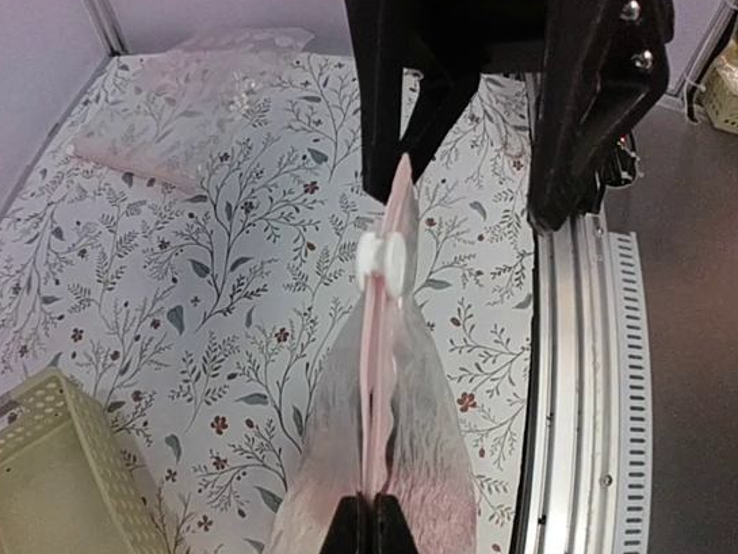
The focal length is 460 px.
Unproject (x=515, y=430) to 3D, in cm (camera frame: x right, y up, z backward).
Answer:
(13.3, -13.9, -39.0)

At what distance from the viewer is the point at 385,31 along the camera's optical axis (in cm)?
13.4

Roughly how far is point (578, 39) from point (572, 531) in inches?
15.80

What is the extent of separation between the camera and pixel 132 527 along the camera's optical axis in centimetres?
29.7

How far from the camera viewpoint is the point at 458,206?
50.7 cm

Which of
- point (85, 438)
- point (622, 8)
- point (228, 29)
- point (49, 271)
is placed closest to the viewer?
point (622, 8)

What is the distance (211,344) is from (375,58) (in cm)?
36.3

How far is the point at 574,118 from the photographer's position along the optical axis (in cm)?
9.9

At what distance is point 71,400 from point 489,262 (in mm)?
423

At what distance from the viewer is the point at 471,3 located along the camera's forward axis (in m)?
0.146

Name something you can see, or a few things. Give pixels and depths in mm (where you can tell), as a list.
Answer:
- white slider [383, 260]: 101 mm
- pink zipper [374, 409]

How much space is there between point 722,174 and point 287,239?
2.066ft

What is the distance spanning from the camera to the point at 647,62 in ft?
0.373

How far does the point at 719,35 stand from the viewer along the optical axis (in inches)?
19.50

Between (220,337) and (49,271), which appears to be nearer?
(220,337)

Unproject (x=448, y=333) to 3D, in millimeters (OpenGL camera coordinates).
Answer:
(77, -54, -436)

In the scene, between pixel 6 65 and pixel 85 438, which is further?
pixel 6 65

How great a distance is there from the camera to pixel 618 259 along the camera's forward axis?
1.553ft
